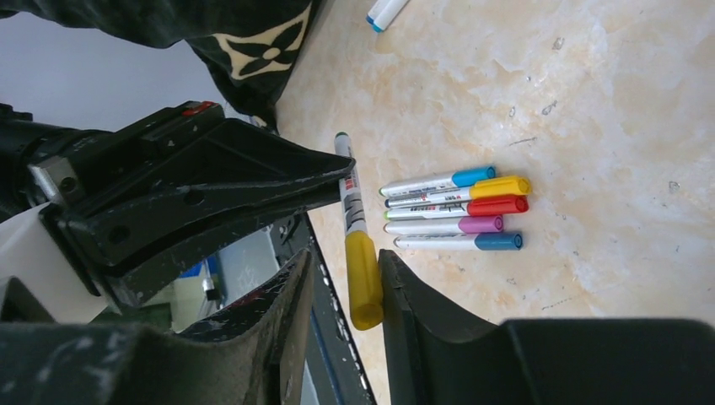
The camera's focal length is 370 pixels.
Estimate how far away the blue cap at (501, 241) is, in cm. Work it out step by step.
Physical span: about 3.2 cm
Edges: (474, 241), (522, 241)
Span in pixels = 522 - 474 = 48 px
Depth = focal length * physical span / span in pixels = 370 * 3.2 / 48 = 24.7 cm
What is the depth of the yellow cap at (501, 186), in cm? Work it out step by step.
Physical span: about 4.0 cm
Edges: (470, 189), (530, 184)
Span in pixels = sqrt((530 - 470)^2 + (189 - 184)^2) = 60 px
Depth = focal length * physical span / span in pixels = 370 * 4.0 / 60 = 24.7 cm
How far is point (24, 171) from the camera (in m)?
0.183
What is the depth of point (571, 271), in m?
0.217
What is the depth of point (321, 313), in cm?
46.9
